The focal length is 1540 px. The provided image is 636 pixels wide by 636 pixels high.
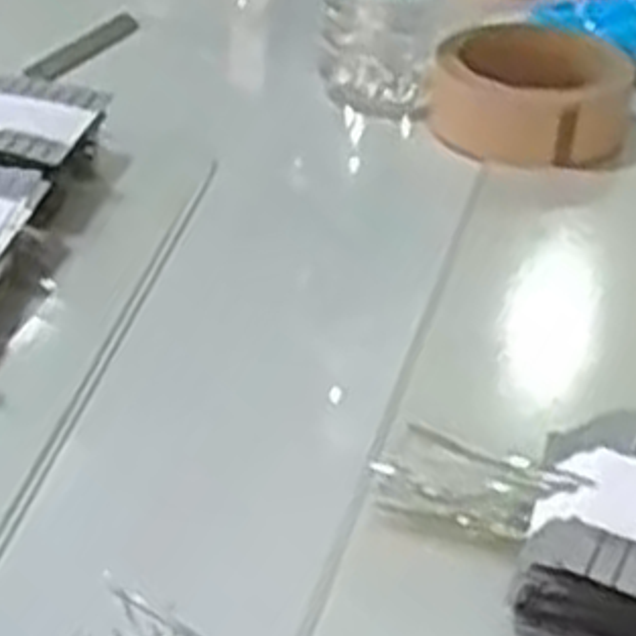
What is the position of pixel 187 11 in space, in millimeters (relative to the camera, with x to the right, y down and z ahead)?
(-113, -268, 1331)

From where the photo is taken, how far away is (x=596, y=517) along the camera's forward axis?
477 mm

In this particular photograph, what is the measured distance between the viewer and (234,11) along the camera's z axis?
54.23 inches

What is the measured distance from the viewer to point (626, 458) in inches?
19.56

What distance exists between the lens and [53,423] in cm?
55.2

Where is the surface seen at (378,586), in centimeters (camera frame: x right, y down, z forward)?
(1.9, 8.4, 48.9)

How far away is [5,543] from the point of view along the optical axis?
49.8 cm

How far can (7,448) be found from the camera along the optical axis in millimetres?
538

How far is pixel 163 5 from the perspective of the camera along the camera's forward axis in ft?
4.23

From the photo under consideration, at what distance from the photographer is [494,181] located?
0.71 m

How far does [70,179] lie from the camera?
26.55 inches
